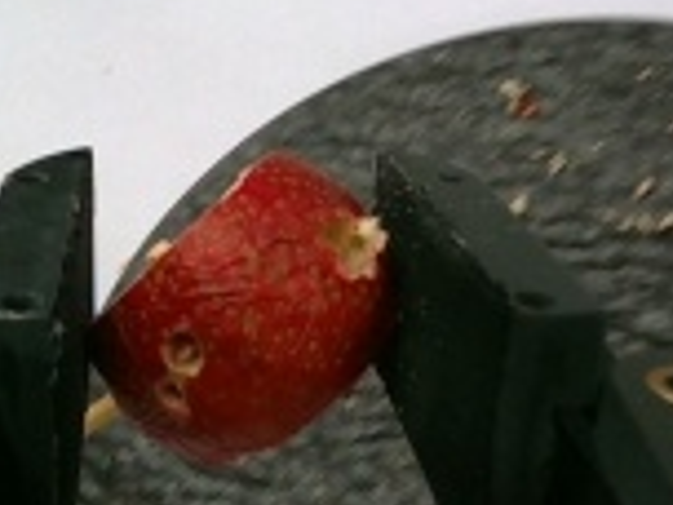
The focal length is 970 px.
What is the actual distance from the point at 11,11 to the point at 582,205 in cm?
31.0

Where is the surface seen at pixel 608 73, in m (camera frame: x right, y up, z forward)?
(0.066, 0.045, 0.253)

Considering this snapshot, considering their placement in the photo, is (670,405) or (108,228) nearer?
(670,405)

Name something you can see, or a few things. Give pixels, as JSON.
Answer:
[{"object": "skewer", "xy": [104, 414]}]

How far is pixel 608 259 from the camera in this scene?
23.2 cm

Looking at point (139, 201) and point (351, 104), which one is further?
point (139, 201)

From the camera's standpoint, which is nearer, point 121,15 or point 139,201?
point 139,201

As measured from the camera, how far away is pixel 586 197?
0.24 metres

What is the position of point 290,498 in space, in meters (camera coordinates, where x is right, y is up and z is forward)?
(-0.012, -0.055, 0.226)

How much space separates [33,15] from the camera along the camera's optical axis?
1.407 ft

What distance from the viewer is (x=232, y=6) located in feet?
1.21

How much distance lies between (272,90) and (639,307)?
15.2 centimetres

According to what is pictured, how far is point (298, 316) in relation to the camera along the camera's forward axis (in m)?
0.09

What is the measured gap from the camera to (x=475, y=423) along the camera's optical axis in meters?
0.08

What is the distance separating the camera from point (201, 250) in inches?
3.46

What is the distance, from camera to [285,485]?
22.9 centimetres

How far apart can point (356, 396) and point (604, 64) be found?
10.4 cm
